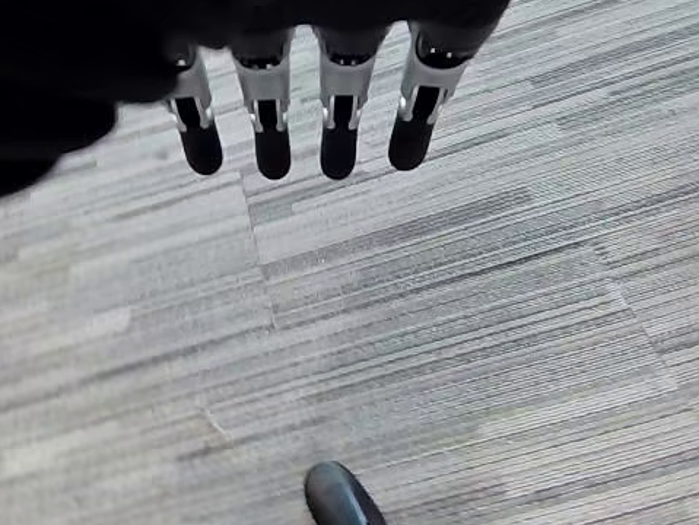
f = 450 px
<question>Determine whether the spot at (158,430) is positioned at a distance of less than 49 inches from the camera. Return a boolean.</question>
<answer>true</answer>
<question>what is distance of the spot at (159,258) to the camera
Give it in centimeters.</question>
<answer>67.4 centimeters or so.</answer>
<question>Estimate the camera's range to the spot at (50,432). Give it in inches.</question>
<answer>I'd estimate 22.7 inches.</answer>
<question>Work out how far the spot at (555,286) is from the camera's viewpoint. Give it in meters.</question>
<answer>The spot at (555,286) sits about 0.599 meters away.</answer>
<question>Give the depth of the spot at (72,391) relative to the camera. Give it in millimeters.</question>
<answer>The depth is 599 millimeters.</answer>
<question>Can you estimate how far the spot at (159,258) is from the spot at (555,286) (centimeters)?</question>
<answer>It's about 55.4 centimeters.</answer>
